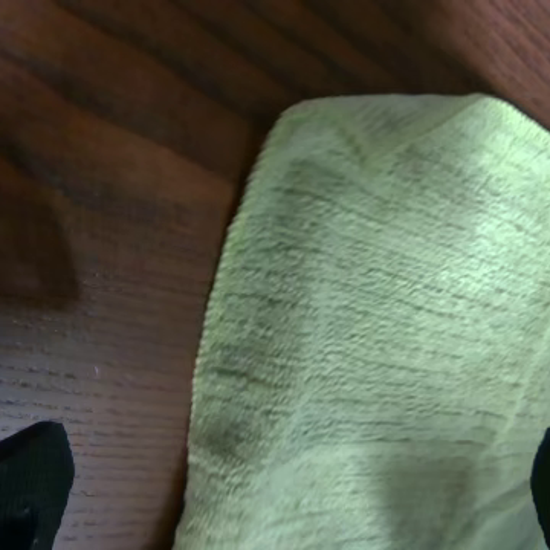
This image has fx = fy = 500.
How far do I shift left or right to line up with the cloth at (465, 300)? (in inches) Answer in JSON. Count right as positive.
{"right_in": 2.4}
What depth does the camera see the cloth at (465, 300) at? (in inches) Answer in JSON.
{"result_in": 6.9}
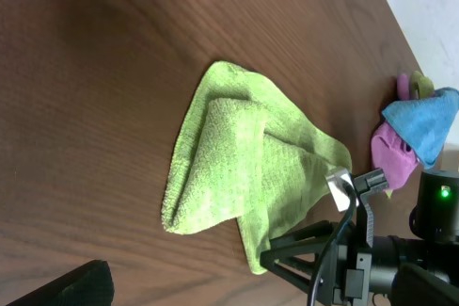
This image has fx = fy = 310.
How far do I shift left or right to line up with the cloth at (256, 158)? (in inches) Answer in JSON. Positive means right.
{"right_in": 0.3}
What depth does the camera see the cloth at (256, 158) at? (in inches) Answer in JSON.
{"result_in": 12.3}
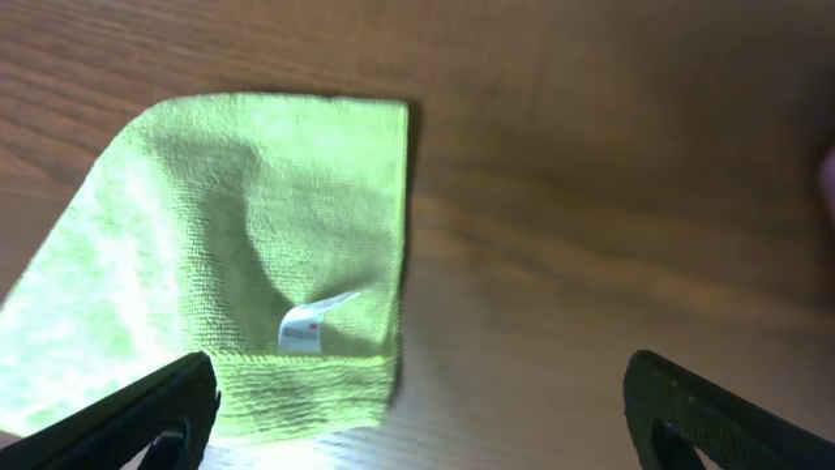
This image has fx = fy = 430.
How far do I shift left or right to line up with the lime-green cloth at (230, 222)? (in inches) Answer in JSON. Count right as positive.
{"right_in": -3.5}
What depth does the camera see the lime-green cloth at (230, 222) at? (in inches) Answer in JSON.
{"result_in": 7.9}
